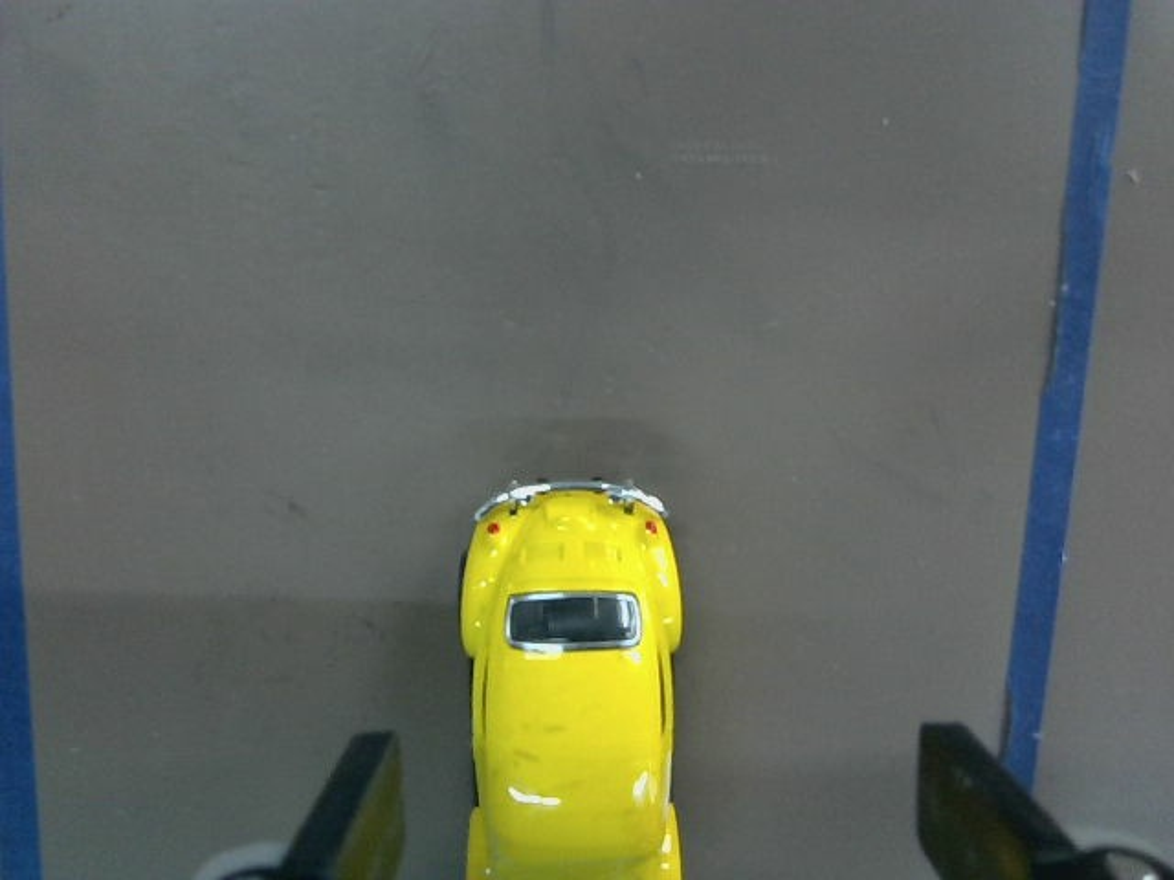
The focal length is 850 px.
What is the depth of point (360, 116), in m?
0.179
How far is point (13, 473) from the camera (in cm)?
18.7
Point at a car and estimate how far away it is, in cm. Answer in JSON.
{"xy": [569, 578], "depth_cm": 16.8}
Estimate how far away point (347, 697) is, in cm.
19.7
